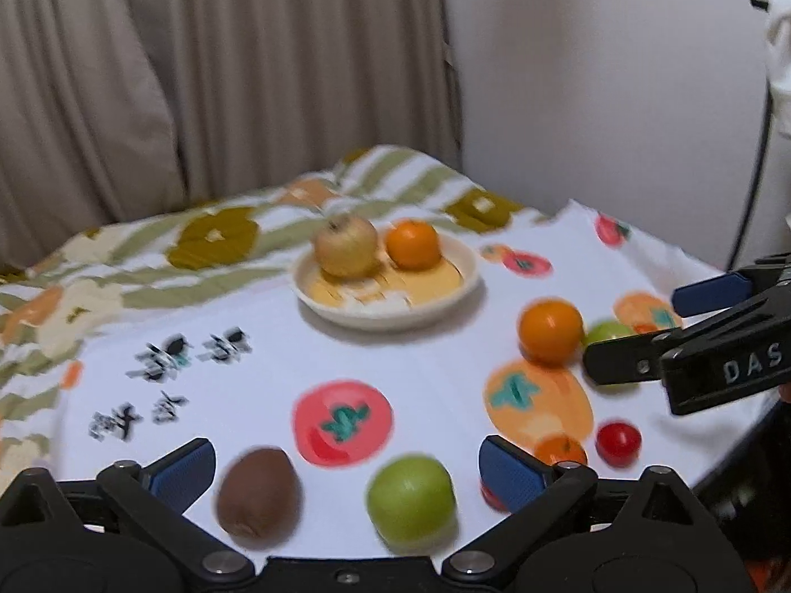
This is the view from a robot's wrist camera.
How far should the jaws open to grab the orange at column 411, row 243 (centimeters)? 6.1 cm
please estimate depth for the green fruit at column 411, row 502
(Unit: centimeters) 20.5 cm
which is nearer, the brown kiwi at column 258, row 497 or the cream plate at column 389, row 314 The brown kiwi
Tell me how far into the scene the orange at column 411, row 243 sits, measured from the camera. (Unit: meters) 0.440 m
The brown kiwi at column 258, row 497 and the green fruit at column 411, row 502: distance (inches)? 3.5 in
